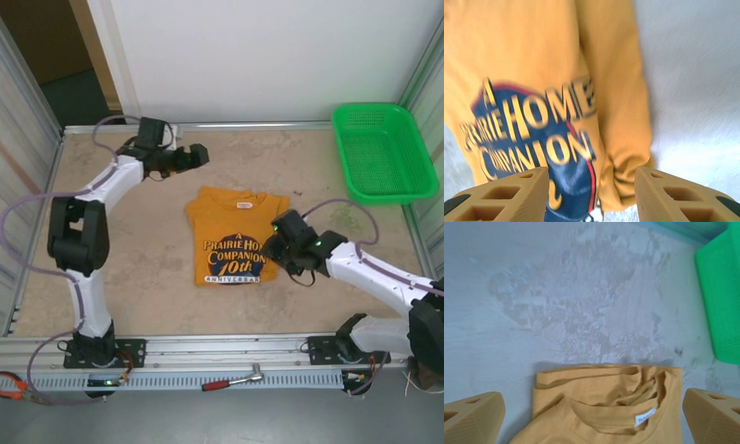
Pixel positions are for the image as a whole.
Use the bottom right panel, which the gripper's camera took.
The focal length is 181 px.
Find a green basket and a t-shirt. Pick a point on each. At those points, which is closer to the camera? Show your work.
Green basket: at (719, 291), depth ~ 43.0 cm
T-shirt: at (606, 416), depth ~ 22.7 cm
Depths: 22.7 < 43.0
Closer to the camera: t-shirt
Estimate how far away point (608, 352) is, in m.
0.272
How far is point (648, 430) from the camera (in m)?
0.251
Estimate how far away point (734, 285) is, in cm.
39.6
